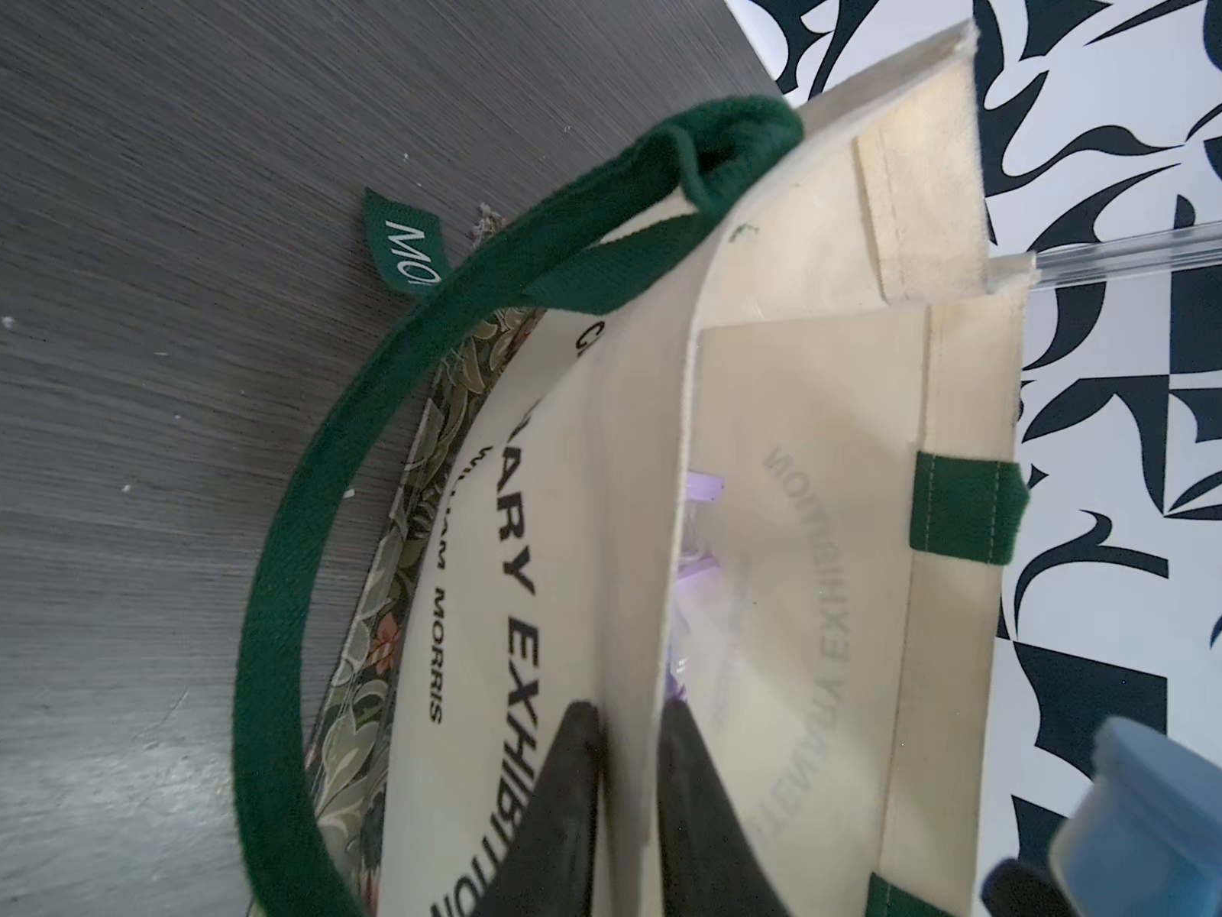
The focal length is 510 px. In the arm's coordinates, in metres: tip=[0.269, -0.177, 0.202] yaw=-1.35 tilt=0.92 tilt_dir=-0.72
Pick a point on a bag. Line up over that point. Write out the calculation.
Bag: pixel (786, 351)
Where the gripper would land: (523, 693)
Offset right in the image ≈ 0.158 m
Offset up in the image ≈ 0.095 m
Image right, in the arm's axes = (cos(yaw), sin(yaw)) = (cos(-1.35), sin(-1.35)) = (0.219, -0.976)
Image up, in the arm's axes = (-sin(yaw), cos(yaw)) = (0.976, 0.219)
Move = offset right × image right + offset up × image up = 0.158 × (0.219, -0.976) + 0.095 × (0.976, 0.219) = (0.127, -0.133) m
Goal = tip + move = (0.269, -0.177) + (0.127, -0.133) = (0.396, -0.310) m
Length of the move = √(0.127² + (-0.133)²) = 0.184 m
Lined up to begin with (within 0.02 m)? 0.184 ≥ 0.02, so no
